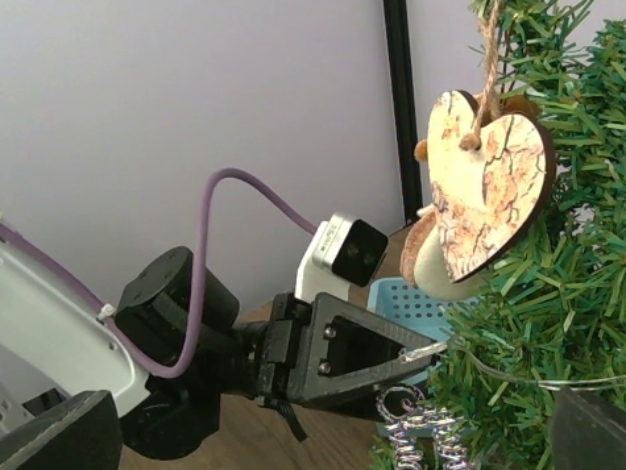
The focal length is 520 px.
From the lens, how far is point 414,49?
35.98 inches

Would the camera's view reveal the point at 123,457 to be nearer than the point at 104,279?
Yes

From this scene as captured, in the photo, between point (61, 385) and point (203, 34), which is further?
point (203, 34)

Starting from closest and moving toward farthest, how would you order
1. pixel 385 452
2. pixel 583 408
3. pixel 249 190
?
pixel 583 408, pixel 385 452, pixel 249 190

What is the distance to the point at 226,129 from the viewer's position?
0.795 metres

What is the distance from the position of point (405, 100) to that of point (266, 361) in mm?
754

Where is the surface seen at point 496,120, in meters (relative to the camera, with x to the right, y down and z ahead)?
(0.066, -0.041, 0.184)

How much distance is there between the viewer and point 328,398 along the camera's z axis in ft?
0.954

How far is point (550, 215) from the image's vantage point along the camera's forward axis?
185 millimetres

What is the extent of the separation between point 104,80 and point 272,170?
0.971 feet

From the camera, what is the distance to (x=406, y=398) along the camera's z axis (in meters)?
0.290

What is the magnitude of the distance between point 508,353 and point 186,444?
0.276 metres

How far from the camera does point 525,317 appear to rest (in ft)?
0.621

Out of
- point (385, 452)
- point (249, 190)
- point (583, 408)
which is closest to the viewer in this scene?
point (583, 408)

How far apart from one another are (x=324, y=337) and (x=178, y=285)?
0.351ft

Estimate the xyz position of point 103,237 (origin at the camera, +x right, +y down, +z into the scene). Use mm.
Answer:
(-297, 4, 735)

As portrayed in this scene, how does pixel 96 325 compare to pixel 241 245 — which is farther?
pixel 241 245

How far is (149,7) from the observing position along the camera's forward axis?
679mm

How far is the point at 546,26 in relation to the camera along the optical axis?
0.587 ft

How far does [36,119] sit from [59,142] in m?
0.039

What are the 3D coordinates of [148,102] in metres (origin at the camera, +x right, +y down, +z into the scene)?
(-0.227, -0.184, 0.715)

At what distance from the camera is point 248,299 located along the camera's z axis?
916mm

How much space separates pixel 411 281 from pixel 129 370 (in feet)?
0.691
